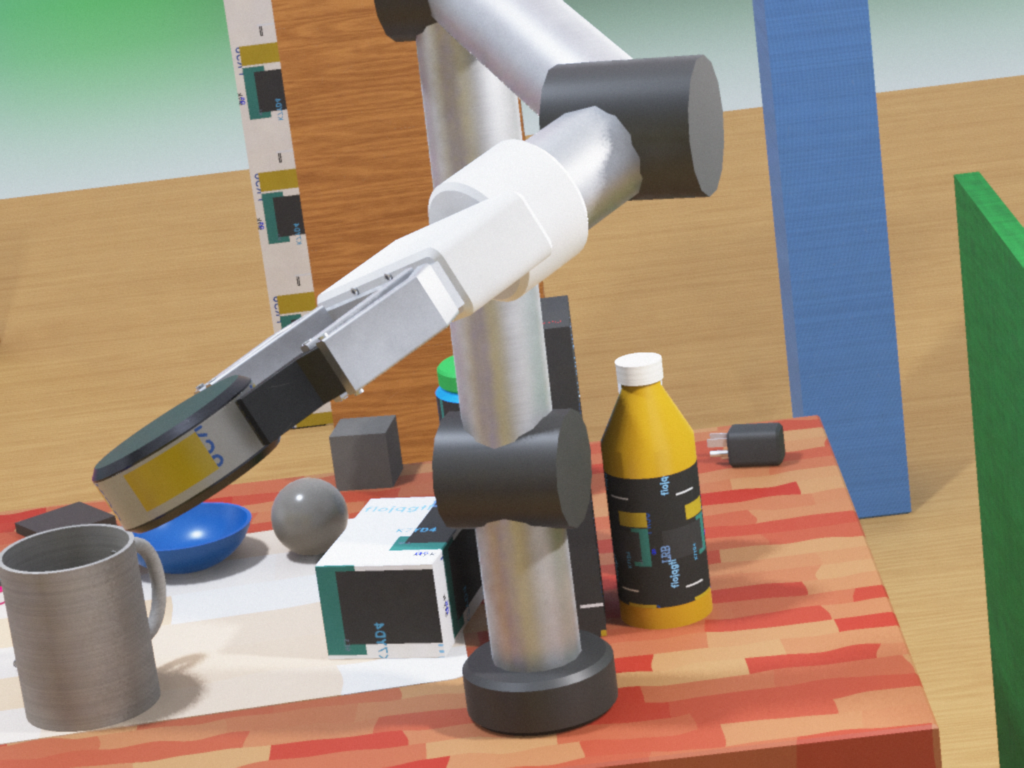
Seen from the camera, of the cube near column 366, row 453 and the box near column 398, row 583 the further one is the cube.
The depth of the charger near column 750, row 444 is 2.09 metres.
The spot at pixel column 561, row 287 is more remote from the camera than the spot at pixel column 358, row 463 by 3.01 metres.
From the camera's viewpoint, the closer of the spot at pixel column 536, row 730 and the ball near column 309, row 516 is the spot at pixel column 536, row 730.
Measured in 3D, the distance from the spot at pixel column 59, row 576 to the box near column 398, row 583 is 0.22 metres.
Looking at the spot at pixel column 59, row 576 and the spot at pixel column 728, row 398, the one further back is the spot at pixel column 728, row 398.
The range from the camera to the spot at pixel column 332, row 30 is 3.34 metres.
